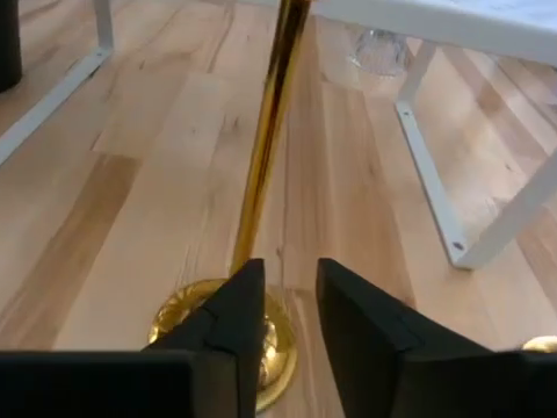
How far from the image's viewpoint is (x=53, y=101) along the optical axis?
0.298 metres

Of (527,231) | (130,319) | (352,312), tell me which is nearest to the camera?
(352,312)

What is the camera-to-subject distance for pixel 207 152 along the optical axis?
29.3cm

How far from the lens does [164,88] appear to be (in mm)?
353

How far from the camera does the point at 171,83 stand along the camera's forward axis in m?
0.363

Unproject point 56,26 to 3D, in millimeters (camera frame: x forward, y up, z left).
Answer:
(408, 206, 251)

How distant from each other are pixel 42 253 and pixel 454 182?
31.7 centimetres

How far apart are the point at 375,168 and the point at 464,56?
0.419m

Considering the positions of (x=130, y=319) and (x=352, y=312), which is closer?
(x=352, y=312)

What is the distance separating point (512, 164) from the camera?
38.3 cm

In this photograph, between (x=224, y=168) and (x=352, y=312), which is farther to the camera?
(x=224, y=168)

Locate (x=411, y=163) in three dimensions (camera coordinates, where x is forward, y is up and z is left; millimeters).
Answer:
(343, 41, -118)

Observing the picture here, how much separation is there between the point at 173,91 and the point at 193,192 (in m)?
0.145

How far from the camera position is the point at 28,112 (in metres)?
0.280

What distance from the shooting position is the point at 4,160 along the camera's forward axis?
24.0 cm

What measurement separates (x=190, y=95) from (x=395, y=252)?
23.2 centimetres

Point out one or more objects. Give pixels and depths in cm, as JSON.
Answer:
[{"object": "gold stem", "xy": [267, 139], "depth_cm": 10.0}]

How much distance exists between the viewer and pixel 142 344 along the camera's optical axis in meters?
0.174
